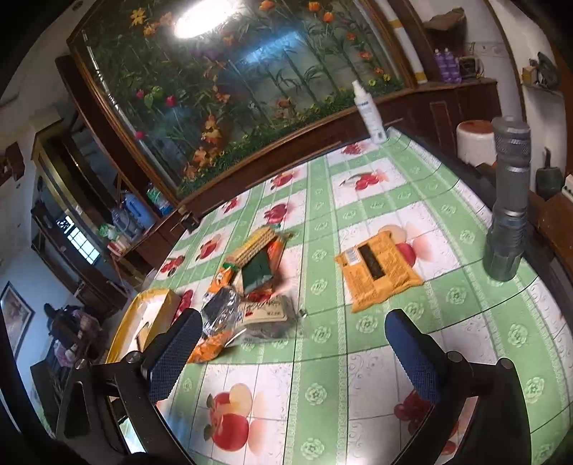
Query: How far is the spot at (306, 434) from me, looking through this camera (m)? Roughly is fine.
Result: 0.15 metres
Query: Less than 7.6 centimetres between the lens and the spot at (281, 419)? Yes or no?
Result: No
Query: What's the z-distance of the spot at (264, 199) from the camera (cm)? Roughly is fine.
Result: 59 centimetres
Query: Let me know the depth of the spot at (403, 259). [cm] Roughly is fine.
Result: 22 centimetres
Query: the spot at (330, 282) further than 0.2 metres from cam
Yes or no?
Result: Yes
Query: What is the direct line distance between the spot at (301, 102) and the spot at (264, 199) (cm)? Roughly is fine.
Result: 90 centimetres
